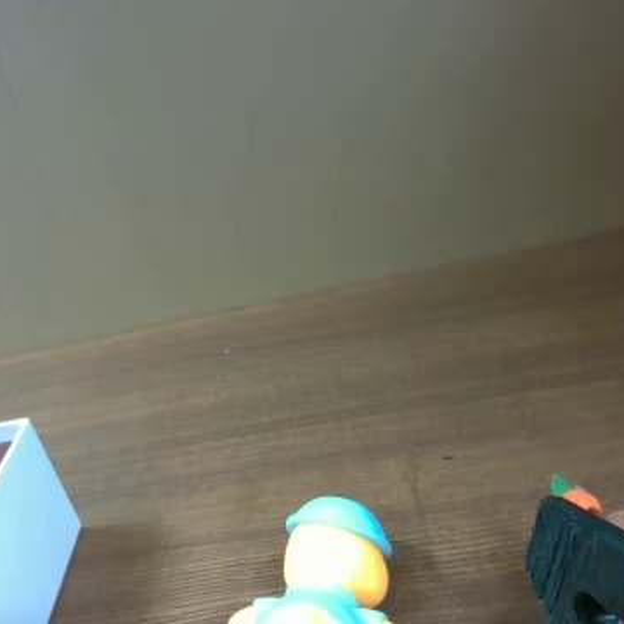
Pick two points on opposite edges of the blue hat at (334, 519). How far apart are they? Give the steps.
Actual size ≈ 4.4 cm
Opposite edges: (298, 510), (384, 532)
Apparent size = √((384 - 298)² + (532 - 510)²) = 89 px
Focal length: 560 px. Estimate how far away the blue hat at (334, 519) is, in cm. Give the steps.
Depth = focal length × actual size / apparent size = 560 × 4.4 / 89 = 27.7 cm
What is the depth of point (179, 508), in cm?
37.2
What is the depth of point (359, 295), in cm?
60.3
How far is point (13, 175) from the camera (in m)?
0.568
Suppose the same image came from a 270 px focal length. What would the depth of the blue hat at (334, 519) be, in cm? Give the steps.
Depth = focal length × actual size / apparent size = 270 × 4.4 / 89 = 13.3 cm
